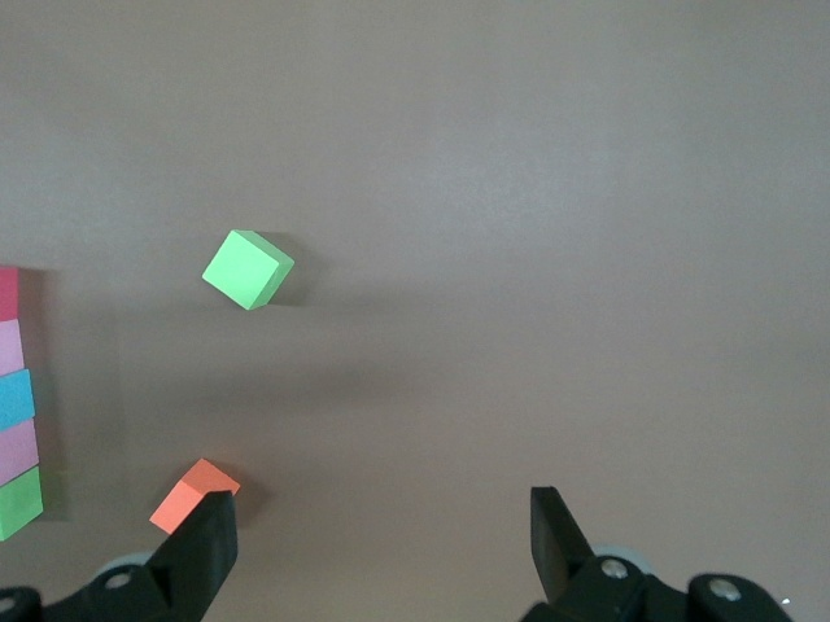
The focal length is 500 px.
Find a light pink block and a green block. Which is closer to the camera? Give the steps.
Light pink block: at (9, 329), depth ~ 56.3 cm
Green block: at (249, 266), depth ~ 50.8 cm
Compare the depths: 50.8 < 56.3
Closer: green block
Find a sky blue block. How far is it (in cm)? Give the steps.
Pixel: (16, 385)
Endpoints: (17, 372), (17, 424)
Apparent size = 424 - 372 = 52 px
Physical size ~ 6.0 cm
Distance = focal length * physical size / apparent size = 500 * 6.0 / 52 = 57.7 cm
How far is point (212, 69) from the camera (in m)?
0.536
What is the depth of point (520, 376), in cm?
58.9
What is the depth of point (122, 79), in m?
0.538
